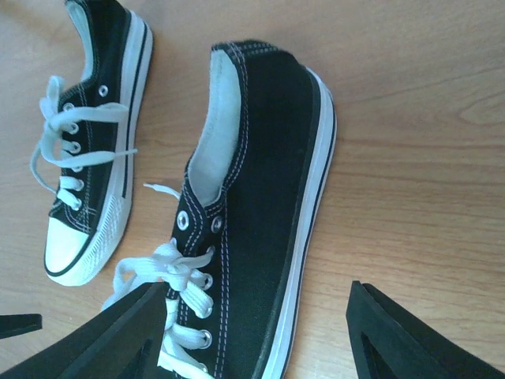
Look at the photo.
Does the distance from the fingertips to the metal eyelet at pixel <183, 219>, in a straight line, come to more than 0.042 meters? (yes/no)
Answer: Yes
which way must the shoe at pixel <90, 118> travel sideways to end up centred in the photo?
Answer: Right
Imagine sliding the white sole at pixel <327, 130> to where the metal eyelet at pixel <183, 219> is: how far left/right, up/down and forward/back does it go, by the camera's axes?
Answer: Left by 0.076 meters, down by 0.047 meters and back by 0.010 meters
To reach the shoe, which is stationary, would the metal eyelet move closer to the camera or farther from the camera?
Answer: Farther
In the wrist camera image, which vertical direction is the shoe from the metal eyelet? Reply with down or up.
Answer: Up
